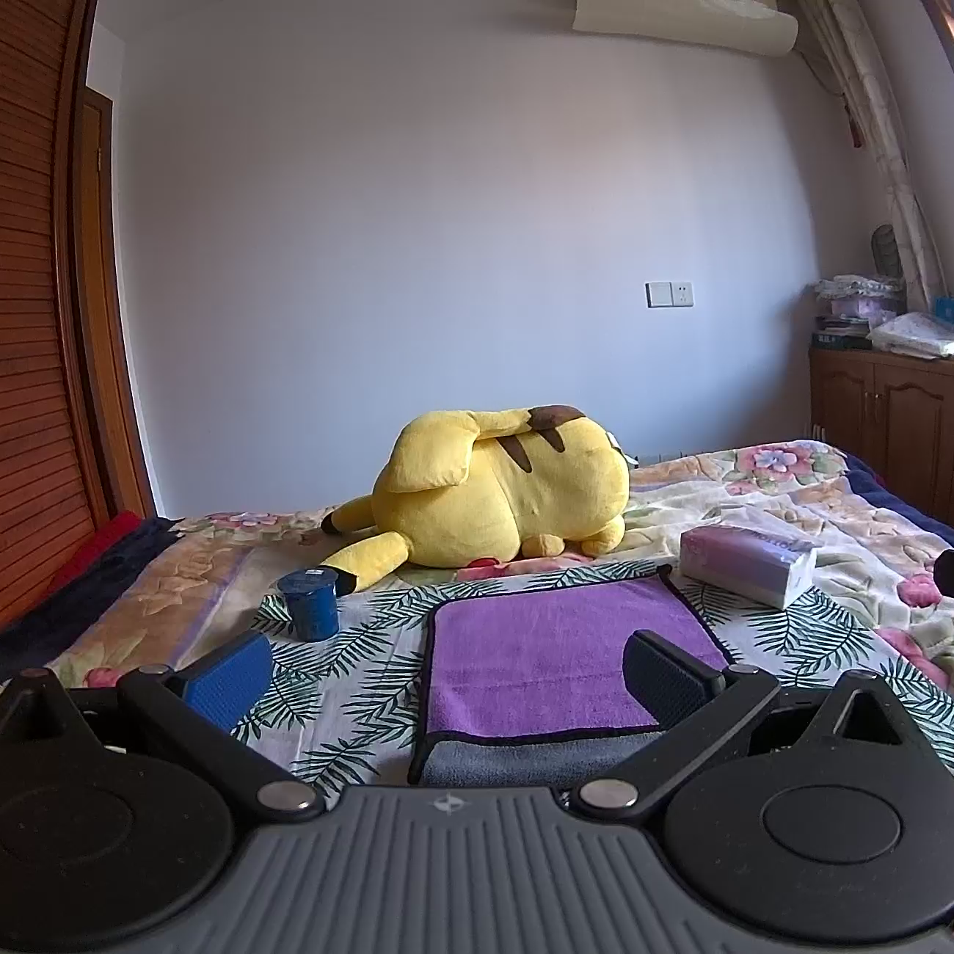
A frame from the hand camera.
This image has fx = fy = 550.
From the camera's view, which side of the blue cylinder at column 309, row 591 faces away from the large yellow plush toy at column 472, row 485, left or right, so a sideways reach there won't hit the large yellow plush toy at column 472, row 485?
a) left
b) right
a
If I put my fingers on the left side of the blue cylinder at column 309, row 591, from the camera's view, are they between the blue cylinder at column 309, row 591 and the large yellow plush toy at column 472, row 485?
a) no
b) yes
a
